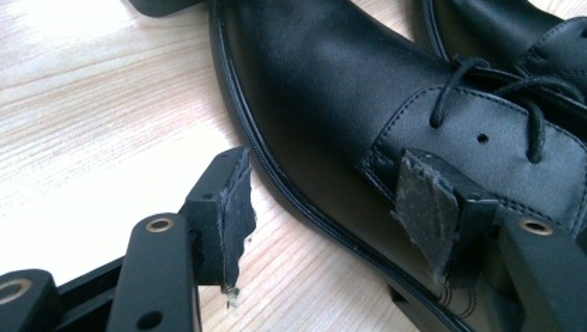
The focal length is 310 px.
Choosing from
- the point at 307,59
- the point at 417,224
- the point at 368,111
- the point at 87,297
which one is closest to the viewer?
the point at 87,297

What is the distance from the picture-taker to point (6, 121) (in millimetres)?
141

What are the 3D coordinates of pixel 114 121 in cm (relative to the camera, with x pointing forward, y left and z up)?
(15.6, 9.2, 2.3)

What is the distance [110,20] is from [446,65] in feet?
0.587

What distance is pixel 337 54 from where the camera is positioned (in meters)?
0.136

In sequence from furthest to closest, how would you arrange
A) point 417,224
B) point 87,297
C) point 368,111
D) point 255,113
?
point 255,113, point 368,111, point 417,224, point 87,297

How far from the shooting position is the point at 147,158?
15.5 cm

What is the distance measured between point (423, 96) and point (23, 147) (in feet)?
0.572

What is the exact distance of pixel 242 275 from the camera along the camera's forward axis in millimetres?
151

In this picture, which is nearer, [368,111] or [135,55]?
[368,111]

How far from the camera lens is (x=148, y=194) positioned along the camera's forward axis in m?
0.150

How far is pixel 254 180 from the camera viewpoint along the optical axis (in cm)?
16.9

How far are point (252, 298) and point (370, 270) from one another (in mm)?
68

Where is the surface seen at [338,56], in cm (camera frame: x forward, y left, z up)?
(13.5, -2.0, 4.8)

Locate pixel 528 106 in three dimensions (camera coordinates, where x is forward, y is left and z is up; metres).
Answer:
(0.096, -0.074, 0.019)

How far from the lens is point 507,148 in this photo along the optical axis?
9.4 cm

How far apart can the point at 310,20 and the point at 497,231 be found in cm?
12.5

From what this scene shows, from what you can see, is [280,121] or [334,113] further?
[280,121]

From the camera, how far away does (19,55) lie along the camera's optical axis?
0.152 metres

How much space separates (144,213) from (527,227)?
0.147 metres

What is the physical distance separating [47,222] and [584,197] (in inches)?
7.79

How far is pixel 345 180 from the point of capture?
12.4 centimetres

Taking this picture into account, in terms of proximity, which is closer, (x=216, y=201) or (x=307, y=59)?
(x=216, y=201)
